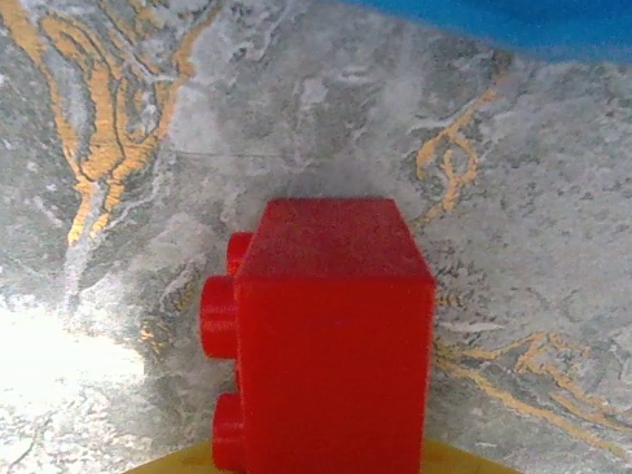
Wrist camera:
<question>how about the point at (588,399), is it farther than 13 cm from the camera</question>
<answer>no</answer>
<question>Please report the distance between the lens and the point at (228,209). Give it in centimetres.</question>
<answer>Roughly 7.7 cm.</answer>
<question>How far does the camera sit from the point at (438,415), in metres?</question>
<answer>About 0.091 m.</answer>
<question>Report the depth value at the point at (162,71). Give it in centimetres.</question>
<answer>The camera is 7.0 cm from the point at (162,71).</answer>
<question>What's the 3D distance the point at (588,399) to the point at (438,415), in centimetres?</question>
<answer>Close to 2.8 cm.</answer>
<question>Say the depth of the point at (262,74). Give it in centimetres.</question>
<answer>I'd say 7.1 cm.</answer>
